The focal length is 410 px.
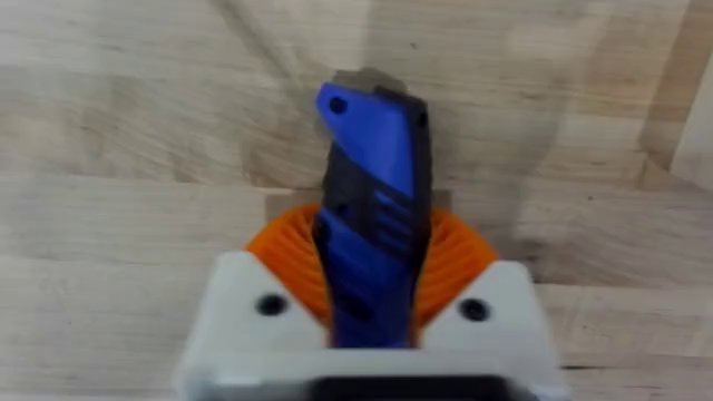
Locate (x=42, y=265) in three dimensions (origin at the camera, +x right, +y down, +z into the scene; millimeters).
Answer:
(-163, 37, 208)

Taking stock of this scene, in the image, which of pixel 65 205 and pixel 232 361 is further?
pixel 65 205

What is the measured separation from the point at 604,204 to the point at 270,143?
175 millimetres

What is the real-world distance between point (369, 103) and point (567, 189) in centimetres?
11.6

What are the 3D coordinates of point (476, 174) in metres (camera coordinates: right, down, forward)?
(0.058, -0.010, 0.205)

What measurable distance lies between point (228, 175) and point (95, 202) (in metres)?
0.067

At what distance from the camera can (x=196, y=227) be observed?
0.676ft

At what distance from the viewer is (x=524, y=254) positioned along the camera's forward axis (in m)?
0.223

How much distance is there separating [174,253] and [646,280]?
0.861 feet

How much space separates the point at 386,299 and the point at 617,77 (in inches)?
5.92

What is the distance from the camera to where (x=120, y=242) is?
0.677 feet

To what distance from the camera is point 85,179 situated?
0.637ft

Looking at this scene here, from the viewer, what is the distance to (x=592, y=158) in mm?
205

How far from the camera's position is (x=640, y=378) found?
0.261 meters

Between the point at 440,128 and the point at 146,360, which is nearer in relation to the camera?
the point at 440,128

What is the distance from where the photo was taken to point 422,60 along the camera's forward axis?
18.4cm

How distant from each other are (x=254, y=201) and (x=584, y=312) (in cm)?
19.9

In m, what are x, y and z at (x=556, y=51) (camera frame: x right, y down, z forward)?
(0.089, -0.065, 0.186)

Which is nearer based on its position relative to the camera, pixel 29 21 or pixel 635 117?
pixel 29 21

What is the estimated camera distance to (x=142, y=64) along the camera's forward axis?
177 mm

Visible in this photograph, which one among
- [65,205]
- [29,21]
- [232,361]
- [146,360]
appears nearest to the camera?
[232,361]

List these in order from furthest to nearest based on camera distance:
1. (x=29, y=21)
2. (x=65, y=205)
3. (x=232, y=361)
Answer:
(x=65, y=205)
(x=29, y=21)
(x=232, y=361)

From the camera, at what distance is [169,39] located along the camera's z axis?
174 millimetres
